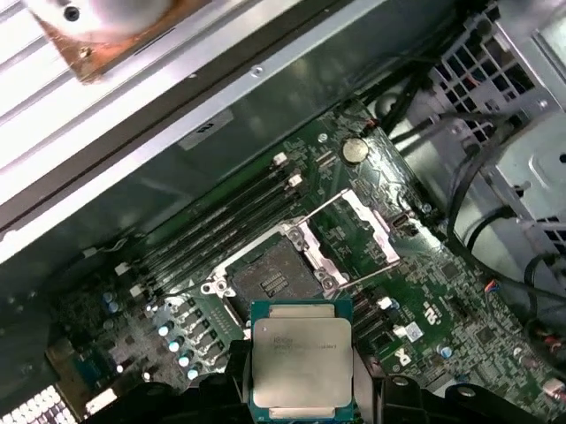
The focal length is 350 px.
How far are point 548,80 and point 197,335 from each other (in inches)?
11.47

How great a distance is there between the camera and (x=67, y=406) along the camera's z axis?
24.0 cm

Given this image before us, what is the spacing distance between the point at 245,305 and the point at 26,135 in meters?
0.24

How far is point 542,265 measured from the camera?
29.4cm

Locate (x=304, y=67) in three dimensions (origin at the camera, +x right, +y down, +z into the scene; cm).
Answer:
(1.0, -6.5, 15.3)

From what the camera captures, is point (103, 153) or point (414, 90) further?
point (414, 90)

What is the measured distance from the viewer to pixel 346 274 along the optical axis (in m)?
0.28

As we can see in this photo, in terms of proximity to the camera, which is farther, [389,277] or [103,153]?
[389,277]

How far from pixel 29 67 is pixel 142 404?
13.27 inches

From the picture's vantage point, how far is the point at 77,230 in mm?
186

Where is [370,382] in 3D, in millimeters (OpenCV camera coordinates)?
(30, 56, 117)

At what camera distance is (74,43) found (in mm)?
299

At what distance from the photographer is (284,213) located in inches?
11.08

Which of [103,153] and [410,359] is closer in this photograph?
[103,153]

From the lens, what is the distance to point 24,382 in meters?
0.22

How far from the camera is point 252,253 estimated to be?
0.28 m

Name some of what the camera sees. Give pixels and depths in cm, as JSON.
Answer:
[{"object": "cpu", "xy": [302, 359], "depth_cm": 14.9}]

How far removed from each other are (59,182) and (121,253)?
160 mm
